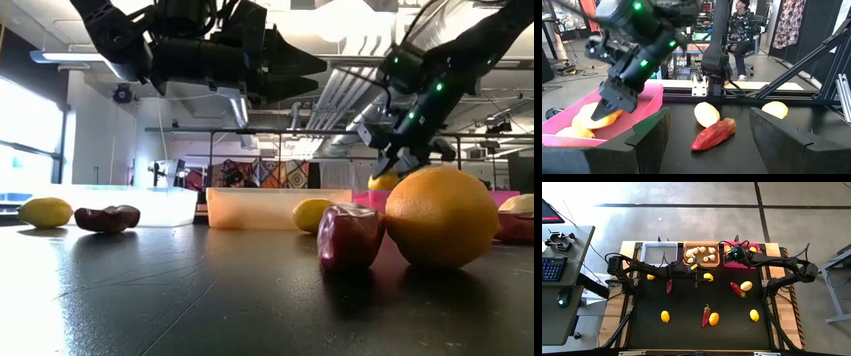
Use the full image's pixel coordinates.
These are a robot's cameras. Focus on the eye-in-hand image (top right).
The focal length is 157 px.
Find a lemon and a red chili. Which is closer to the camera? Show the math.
Lemon: at (707, 114), depth ≈ 39.2 cm
Red chili: at (715, 134), depth ≈ 34.2 cm
Comparison: 34.2 < 39.2
Closer: red chili
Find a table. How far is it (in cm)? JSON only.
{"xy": [691, 135], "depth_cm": 37.7}
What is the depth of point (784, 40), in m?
3.433
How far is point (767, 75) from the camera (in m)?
2.980
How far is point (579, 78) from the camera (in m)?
2.866
